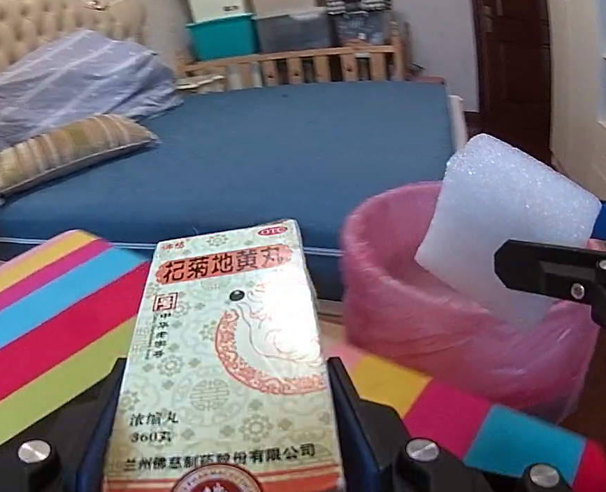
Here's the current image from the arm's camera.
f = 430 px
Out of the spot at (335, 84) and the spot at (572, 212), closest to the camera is the spot at (572, 212).
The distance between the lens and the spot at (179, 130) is 148 centimetres.
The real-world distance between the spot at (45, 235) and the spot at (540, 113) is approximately 367 centimetres.
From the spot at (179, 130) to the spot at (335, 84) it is 90 centimetres.
